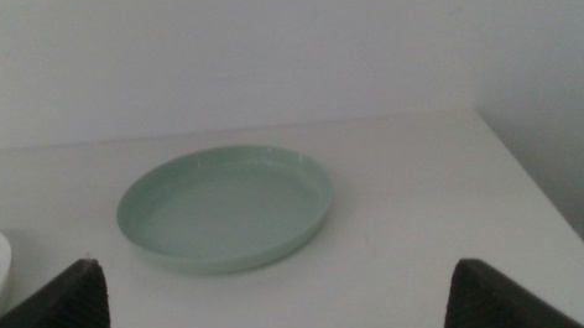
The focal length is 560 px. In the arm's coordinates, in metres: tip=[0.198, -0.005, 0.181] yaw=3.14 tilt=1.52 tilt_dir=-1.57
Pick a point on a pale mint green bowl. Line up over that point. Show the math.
Pale mint green bowl: at (224, 209)
Spot straight below the gripper: below the picture
Error right in the picture ≈ -0.043 m
Error up in the picture ≈ 0.332 m
Picture right, in the arm's axes = (cos(yaw), sin(yaw)) = (cos(3.14), sin(3.14)) = (-1.000, 0.002)
Picture up, in the arm's axes = (-sin(yaw), cos(yaw)) = (-0.002, -1.000)
Move = error right · picture right + error up · picture up = -0.043 · (-1.000, 0.002) + 0.332 · (-0.002, -1.000) = (0.042, -0.332) m
New position = tip + move = (0.198, -0.005) + (0.042, -0.332) = (0.240, -0.337) m
Distance to move = √(0.042² + (-0.332)²) = 0.335 m
Lined up before the move (within 0.02 m)? 0.335 ≥ 0.02, so no
